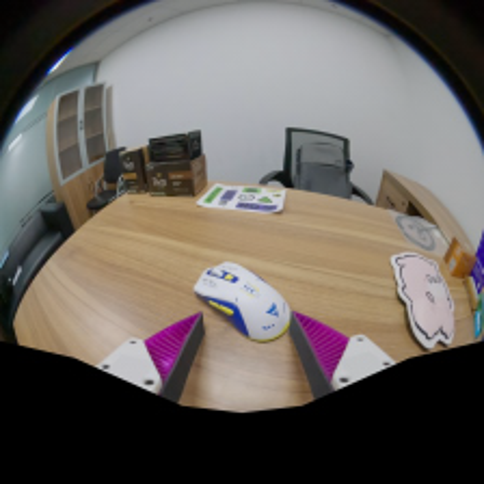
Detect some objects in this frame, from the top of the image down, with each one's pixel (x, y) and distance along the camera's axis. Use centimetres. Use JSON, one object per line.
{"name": "black box", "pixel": [182, 145], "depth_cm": 39.7}
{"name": "black mesh office chair", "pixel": [316, 160], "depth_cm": 94.0}
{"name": "brown cardboard box", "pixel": [132, 160], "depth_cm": 45.6}
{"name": "brown cardboard box", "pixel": [186, 178], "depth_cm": 44.1}
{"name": "black mesh office chair", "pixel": [102, 197], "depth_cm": 157.7}
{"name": "white sticker sheet", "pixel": [269, 199], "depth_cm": 44.6}
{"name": "white computer mouse", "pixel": [258, 312], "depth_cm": 18.5}

